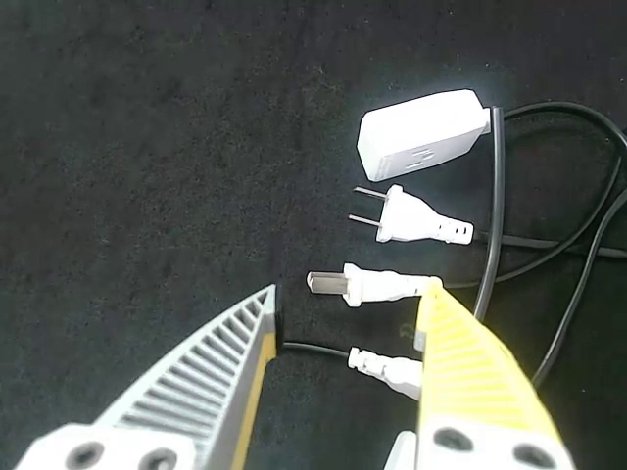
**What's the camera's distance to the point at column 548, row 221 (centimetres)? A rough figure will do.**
Around 19 cm.

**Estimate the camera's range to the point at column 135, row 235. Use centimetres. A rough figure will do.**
About 20 cm.

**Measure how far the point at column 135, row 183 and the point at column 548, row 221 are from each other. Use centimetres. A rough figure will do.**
Approximately 18 cm.

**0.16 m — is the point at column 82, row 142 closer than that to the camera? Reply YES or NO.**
NO.

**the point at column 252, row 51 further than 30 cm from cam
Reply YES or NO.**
NO.

